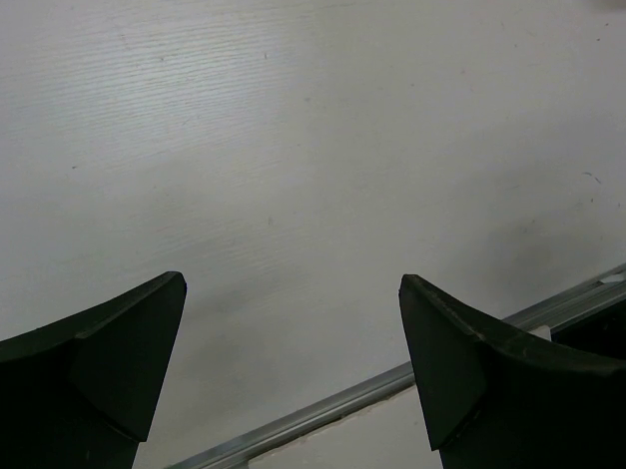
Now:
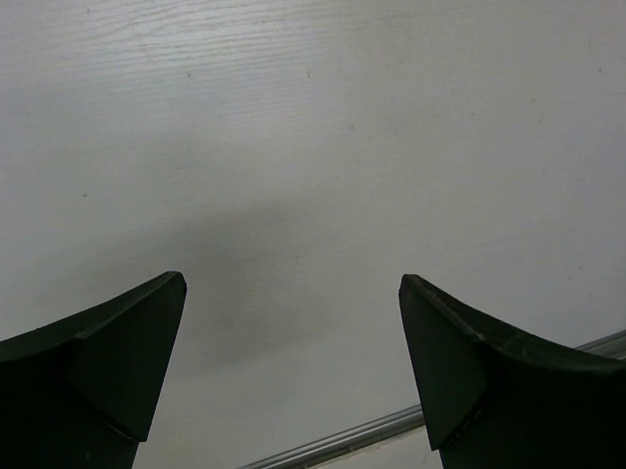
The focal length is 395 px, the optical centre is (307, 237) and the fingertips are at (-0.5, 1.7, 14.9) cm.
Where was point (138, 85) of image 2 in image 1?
[118, 68]
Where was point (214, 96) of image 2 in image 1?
[184, 76]
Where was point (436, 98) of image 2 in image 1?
[378, 72]
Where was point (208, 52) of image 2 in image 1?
[177, 39]
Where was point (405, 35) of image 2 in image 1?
[344, 20]
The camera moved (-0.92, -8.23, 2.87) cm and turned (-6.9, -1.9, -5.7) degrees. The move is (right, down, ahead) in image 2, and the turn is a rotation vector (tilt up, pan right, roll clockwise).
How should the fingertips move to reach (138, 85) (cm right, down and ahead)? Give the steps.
In image 1: (118, 68)
Lens distortion: small
With the camera's turn undone = (118, 68) rotated by (6.9, 1.9, 5.7) degrees = (143, -7)
Disparity in y = -7 - 85 = -92 px
Pixels from centre = -7 - 237 = -244 px
Depth = (focal length × move down - pixels from centre × move ahead) / disparity = (395 × (-8.23) - (-244) × 2.87) / (-92) = (-3250.85 - (-700.28)) / (-92) = -2550.57 / (-92) = 27.7 cm
Right of the camera ≈ -12.0 cm
Down from the camera ≈ -10.8 cm
Offset = (right, down, depth) - fingertips = (-12.0, -10.8, 27.7) - (-0.5, 1.7, 14.9) = (-11.5, -12.5, 12.8) cm
Between the fingers? no
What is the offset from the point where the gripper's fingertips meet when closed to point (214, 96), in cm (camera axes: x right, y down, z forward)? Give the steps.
In image 1: (184, 76)
Lens distortion: small
With the camera's turn undone = (184, 76) rotated by (6.9, 1.9, 5.7) degrees = (211, 8)
Disparity in y = 8 - 96 = -88 px
Pixels from centre = 8 - 237 = -229 px
Depth = (focal length × move down - pixels from centre × move ahead) / disparity = (395 × (-8.23) - (-229) × 2.87) / (-88) = (-3250.85 - (-657.23)) / (-88) = -2593.62 / (-88) = 29.5 cm
Right of the camera = (x - centre x) × depth / focal length = (214 - 307) × 29.5 / 395 = -6.9 cm
Down from the camera = (y - centre y) × depth / focal length = (96 - 237) × 29.5 / 395 = -10.5 cm
Offset = (right, down, depth) - fingertips = (-6.9, -10.5, 29.5) - (-0.5, 1.7, 14.9) = (-6.4, -12.2, 14.6) cm
Between the fingers? no
